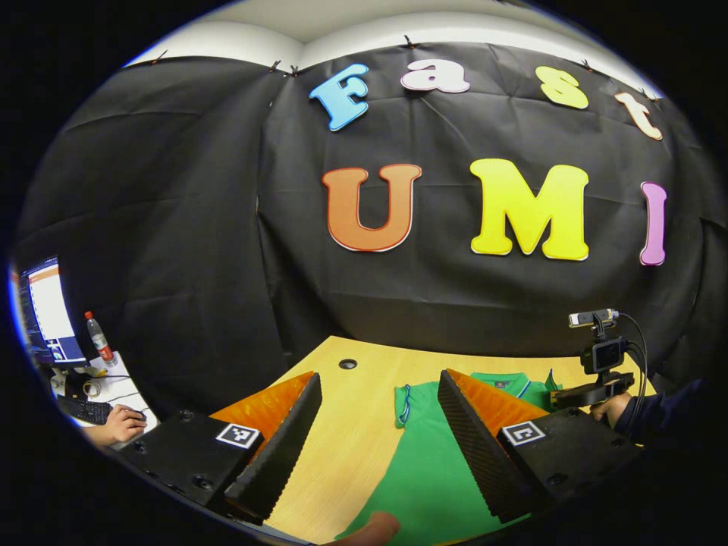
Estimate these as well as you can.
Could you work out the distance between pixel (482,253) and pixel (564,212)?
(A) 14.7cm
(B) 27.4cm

(B)

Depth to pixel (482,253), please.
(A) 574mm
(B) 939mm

(A)

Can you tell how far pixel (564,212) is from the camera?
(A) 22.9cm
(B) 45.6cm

(B)

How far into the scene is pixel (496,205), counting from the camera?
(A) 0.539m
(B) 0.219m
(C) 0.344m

(A)

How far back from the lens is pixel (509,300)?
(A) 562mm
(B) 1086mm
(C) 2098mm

(A)

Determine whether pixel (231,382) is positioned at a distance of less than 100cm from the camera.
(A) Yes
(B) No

(A)

